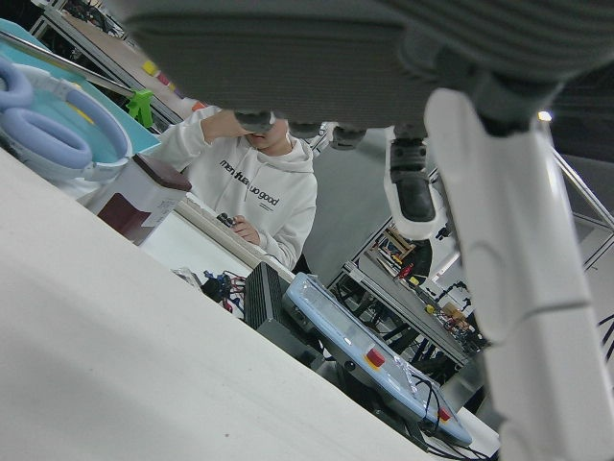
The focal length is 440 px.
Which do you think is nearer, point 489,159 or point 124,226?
point 489,159

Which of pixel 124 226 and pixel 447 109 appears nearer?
pixel 447 109

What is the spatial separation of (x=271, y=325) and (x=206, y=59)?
0.60 metres

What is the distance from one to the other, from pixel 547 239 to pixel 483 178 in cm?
1.4

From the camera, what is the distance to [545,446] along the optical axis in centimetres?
6.8

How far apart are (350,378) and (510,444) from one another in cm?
66.6

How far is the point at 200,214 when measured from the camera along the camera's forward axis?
3.169 ft

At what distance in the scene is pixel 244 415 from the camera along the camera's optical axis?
0.37 metres

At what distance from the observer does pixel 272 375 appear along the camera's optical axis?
1.534 feet

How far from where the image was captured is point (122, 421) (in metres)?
0.27

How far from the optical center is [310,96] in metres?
0.09

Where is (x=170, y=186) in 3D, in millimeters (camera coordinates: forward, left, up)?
(586, 183, 55)

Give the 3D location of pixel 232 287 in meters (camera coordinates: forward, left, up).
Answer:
(0.804, 0.138, -0.107)

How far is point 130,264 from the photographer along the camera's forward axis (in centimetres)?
43.6

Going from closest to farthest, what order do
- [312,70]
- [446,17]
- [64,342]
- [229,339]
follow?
1. [446,17]
2. [312,70]
3. [64,342]
4. [229,339]

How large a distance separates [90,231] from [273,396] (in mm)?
240

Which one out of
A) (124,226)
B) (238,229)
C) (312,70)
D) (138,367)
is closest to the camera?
(312,70)

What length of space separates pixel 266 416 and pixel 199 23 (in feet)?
1.25

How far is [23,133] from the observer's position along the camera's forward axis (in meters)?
0.46

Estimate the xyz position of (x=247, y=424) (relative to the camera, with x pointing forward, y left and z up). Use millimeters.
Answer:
(366, 50, -161)

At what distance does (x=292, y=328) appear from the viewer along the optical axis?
67.9cm

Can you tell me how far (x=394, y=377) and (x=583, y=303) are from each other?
718 millimetres

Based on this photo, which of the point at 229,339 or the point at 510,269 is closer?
the point at 510,269
